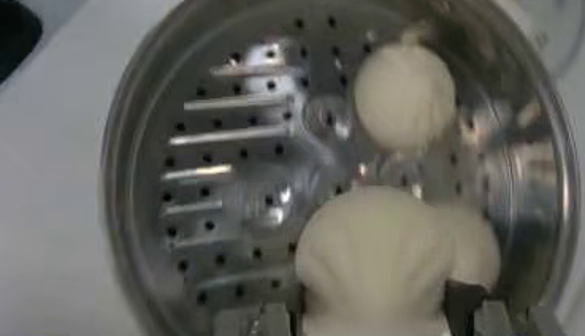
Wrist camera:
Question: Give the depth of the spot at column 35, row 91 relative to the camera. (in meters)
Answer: Roughly 0.508 m

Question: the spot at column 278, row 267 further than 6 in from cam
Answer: Yes

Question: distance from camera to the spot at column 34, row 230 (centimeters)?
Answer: Roughly 48.9 cm

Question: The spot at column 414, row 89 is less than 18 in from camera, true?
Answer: Yes

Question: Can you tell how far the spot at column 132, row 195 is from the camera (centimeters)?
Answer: Roughly 34.6 cm

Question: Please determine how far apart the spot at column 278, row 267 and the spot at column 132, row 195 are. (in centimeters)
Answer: Roughly 10.7 cm

